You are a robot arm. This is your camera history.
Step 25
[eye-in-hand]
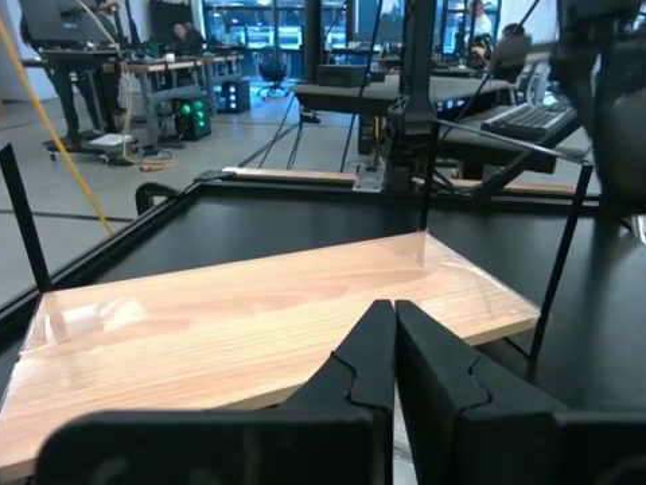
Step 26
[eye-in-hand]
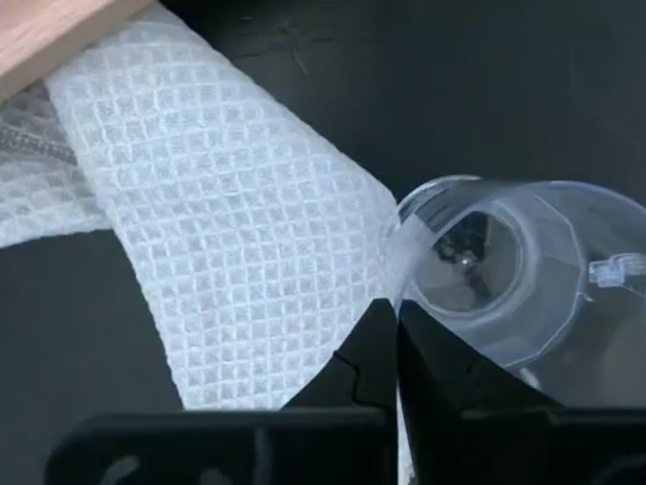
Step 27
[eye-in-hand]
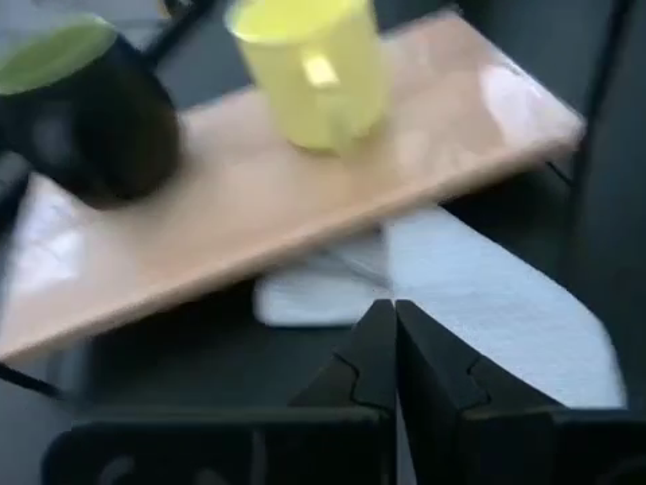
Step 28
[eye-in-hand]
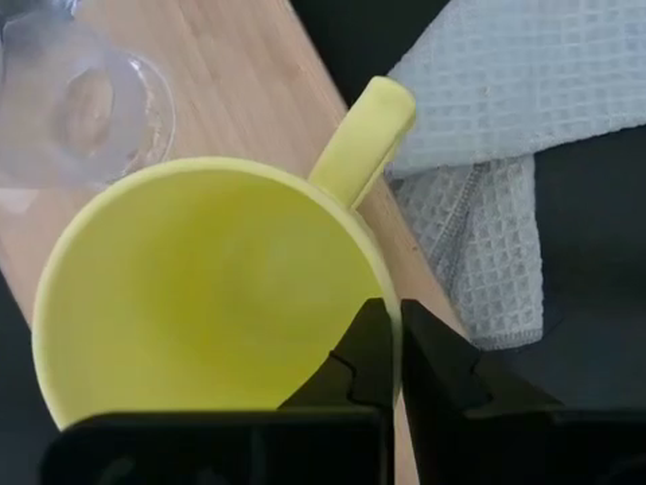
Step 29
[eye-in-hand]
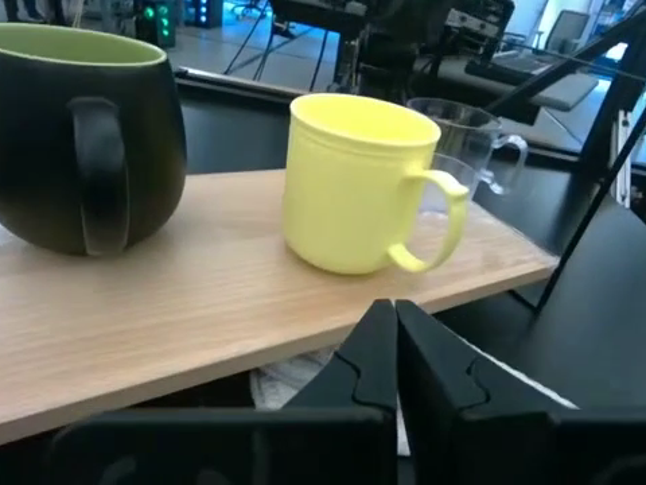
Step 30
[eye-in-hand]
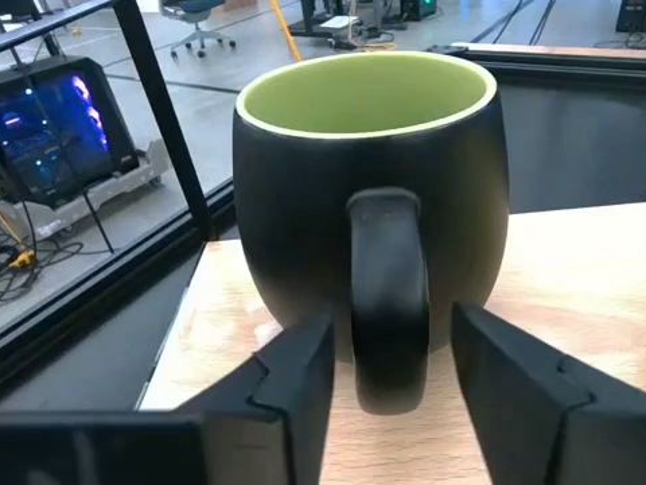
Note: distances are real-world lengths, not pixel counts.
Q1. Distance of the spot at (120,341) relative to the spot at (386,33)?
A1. Between the spot at (386,33) and the spot at (120,341), the distance is 432.9 centimeters.

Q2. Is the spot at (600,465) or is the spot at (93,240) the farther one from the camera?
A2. Depth comparison of the spot at (600,465) and the spot at (93,240): the farther is the spot at (93,240).

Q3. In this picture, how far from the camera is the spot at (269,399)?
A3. Along the camera's viewing axis, the spot at (269,399) is 6.1 centimeters out.

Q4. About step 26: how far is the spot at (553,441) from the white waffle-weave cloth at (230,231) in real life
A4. The vector from the white waffle-weave cloth at (230,231) to the spot at (553,441) has a length of 13.5 centimeters.

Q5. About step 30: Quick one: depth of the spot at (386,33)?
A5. Measured from the camera, the spot at (386,33) is 404.5 centimeters away.

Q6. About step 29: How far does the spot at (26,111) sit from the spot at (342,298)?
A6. A string stretched from the spot at (342,298) to the spot at (26,111) would measure 17.7 centimeters.

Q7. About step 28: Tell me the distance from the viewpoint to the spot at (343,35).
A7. The distance between the lens and the spot at (343,35) is 22.4 centimeters.

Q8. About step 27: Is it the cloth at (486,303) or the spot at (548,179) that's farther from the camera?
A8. Of the cloth at (486,303) and the spot at (548,179), the camera is farther from the spot at (548,179).

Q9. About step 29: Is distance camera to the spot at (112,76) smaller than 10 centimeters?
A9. No.

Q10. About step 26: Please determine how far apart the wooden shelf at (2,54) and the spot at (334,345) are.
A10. The spot at (334,345) lies at a distance from the wooden shelf at (2,54) of about 13.8 centimeters.

